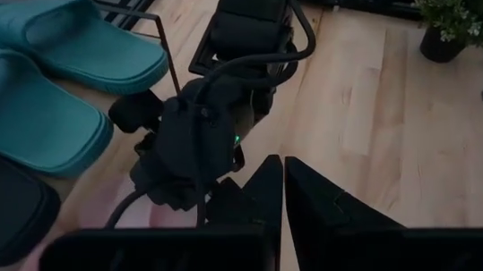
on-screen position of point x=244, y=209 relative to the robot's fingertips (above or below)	below
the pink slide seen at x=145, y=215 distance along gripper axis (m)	0.233
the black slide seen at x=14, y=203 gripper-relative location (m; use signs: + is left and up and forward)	(0.215, -0.092, 0.107)
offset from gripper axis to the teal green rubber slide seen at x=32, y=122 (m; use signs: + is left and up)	(0.234, -0.043)
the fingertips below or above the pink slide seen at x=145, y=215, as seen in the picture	above
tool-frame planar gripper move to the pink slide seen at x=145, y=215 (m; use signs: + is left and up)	(0.164, -0.203)
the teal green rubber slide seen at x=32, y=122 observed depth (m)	0.286
